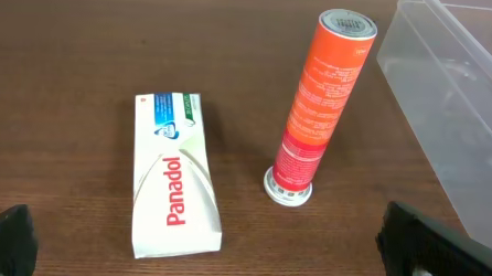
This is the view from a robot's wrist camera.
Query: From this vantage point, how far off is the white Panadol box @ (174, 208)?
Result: 8.3 in
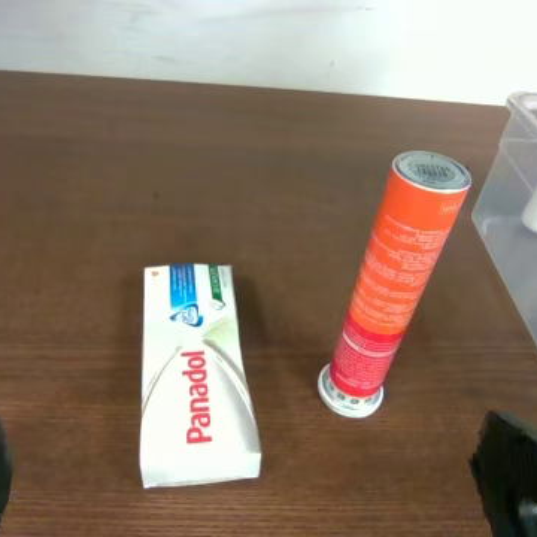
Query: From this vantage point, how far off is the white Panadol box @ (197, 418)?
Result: 8.3 in
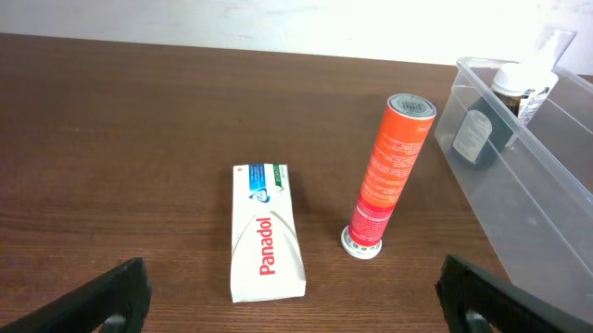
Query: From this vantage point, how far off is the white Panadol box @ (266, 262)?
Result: 8.3 in
